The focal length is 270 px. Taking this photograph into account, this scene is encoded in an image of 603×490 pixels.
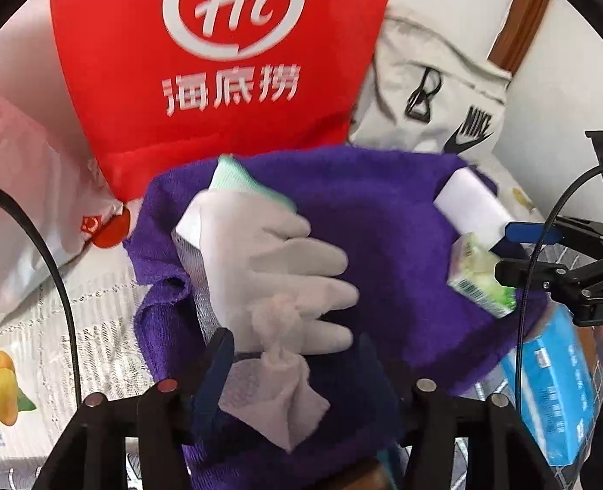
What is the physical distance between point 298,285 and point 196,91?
14.4cm

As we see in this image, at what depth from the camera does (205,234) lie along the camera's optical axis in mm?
130

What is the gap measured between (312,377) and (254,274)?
7.2 centimetres

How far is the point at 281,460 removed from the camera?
0.293ft

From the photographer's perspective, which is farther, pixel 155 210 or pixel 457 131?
pixel 457 131

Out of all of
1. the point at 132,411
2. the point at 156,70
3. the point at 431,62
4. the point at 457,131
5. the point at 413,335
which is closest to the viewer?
the point at 132,411

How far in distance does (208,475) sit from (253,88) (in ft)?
0.740

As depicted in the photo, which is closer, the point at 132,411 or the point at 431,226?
the point at 132,411

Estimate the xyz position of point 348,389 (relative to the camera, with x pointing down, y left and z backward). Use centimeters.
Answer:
(8.6, -2.9, -14.1)

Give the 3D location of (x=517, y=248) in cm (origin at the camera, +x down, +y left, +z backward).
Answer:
(-0.2, -23.6, -21.8)

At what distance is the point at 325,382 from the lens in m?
0.142

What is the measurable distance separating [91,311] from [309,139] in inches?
8.94

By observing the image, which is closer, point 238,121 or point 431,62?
point 238,121

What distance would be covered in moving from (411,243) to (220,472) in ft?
0.723

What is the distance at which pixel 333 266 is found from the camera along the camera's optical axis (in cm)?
16.1

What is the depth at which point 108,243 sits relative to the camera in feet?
0.566

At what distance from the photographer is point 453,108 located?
0.237m

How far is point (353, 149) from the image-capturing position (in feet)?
0.749

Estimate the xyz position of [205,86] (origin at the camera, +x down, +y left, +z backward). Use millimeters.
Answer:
(-108, 63, -147)

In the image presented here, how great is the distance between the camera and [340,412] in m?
0.128

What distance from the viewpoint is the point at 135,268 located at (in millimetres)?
129

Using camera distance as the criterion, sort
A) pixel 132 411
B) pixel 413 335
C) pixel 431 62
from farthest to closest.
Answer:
pixel 431 62, pixel 413 335, pixel 132 411

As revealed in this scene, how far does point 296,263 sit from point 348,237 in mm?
77
